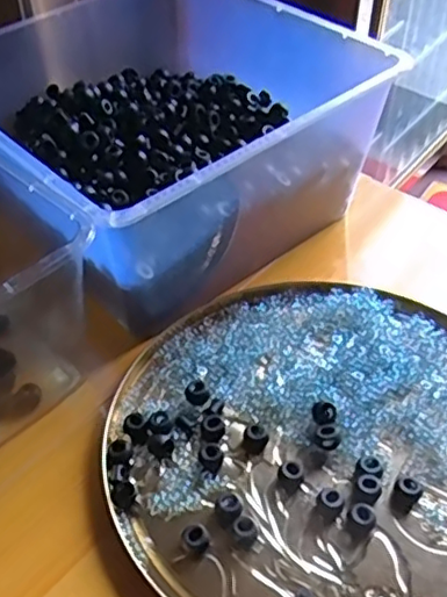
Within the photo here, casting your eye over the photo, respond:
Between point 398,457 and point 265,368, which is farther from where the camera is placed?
point 265,368

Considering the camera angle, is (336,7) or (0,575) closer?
(0,575)

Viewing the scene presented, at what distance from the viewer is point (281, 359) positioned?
1.670 feet

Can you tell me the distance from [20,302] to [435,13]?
85.5 cm

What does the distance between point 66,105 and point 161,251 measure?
203 mm

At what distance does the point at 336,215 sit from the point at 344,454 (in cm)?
25.2

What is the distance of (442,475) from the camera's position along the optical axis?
443 mm

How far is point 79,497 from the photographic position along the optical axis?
440 millimetres

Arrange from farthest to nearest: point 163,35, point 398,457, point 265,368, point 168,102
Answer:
point 163,35 > point 168,102 > point 265,368 > point 398,457

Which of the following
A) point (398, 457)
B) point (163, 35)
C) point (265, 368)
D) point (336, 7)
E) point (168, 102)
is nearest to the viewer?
point (398, 457)

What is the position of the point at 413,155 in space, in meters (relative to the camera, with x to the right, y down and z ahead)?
(0.371, -0.278, 1.371)

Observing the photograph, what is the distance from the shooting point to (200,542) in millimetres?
401

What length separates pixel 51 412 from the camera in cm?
48.4

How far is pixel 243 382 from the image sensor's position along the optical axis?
1.621ft

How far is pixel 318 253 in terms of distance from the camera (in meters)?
0.639

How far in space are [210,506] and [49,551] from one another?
0.107 meters

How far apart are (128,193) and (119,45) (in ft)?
0.749

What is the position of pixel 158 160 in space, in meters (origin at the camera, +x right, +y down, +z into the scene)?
(-0.057, -0.119, 0.601)

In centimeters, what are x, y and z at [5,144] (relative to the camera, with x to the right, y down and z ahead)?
(-15.5, -10.9, 48.5)

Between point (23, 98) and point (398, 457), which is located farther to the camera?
point (23, 98)

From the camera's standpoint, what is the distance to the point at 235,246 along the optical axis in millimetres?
573

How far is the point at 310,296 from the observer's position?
555 millimetres

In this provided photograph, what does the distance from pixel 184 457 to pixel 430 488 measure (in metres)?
0.163
